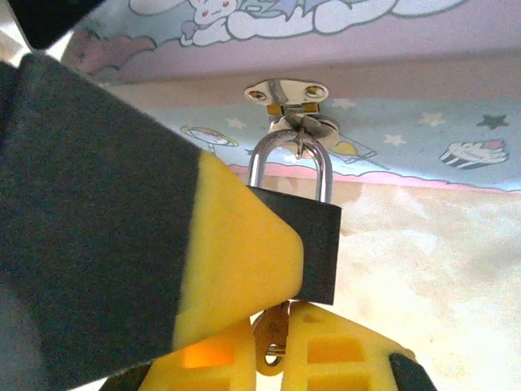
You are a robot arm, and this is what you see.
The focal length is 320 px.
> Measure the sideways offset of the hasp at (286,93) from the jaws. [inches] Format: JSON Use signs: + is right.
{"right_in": 0.3}
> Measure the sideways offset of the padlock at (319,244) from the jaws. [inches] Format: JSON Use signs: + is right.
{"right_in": 0.6}
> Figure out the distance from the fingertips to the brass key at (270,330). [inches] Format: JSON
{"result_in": 0.7}
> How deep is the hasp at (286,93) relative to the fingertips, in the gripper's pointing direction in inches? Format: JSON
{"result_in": 1.0}
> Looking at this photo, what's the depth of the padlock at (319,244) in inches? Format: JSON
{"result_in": 3.5}
